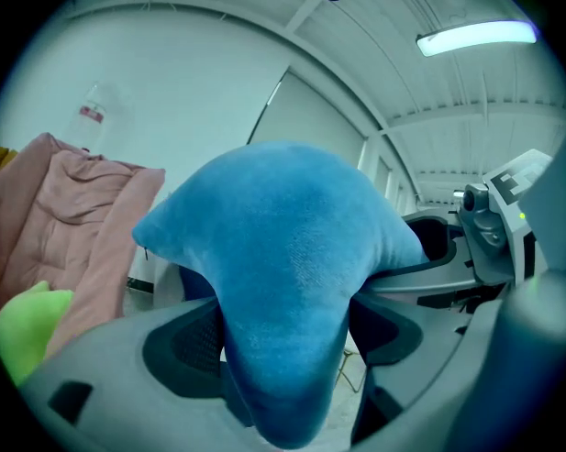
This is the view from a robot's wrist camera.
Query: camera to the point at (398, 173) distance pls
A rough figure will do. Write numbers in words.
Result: two hundred twenty-six centimetres
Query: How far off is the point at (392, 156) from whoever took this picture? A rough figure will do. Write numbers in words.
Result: two hundred two centimetres
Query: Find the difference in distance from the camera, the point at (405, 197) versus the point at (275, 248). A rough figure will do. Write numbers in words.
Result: two hundred fifty-four centimetres
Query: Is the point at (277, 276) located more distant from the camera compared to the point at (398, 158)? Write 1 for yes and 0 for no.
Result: 0
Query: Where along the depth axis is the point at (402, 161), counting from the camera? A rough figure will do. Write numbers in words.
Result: two hundred fourteen centimetres
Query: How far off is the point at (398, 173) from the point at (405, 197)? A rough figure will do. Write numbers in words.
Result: seventy-five centimetres
